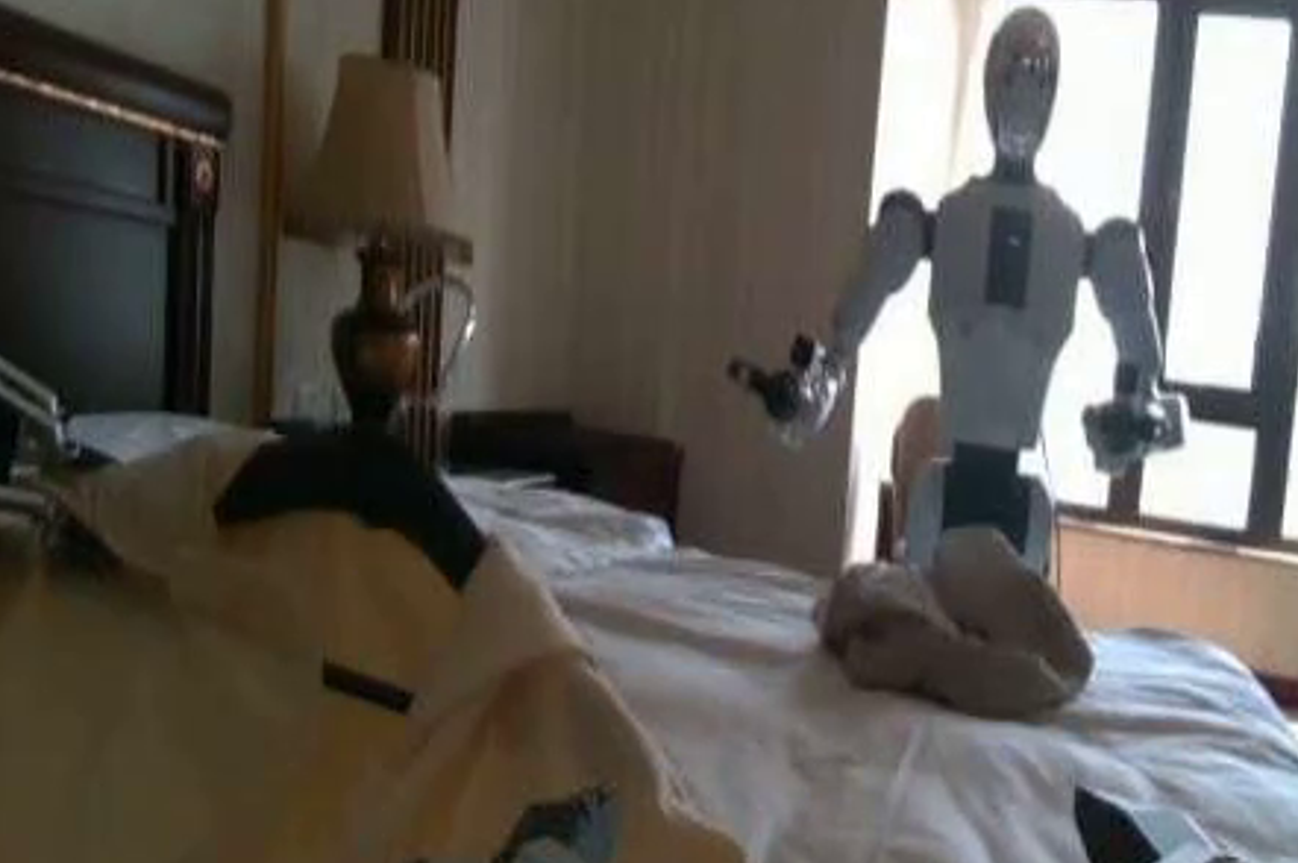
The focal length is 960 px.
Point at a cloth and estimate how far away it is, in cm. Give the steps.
Pixel: (973, 635)
Edges: (849, 676), (1058, 598)
Size in the image = sqrt((1058 - 849)^2 + (676 - 598)^2) = 223 px
Real size: about 29.3 cm
Depth = focal length * real size / size in the image = 960 * 29.3 / 223 = 126.1 cm
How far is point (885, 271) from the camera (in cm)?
193.8
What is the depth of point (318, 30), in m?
2.31
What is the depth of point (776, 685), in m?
1.11
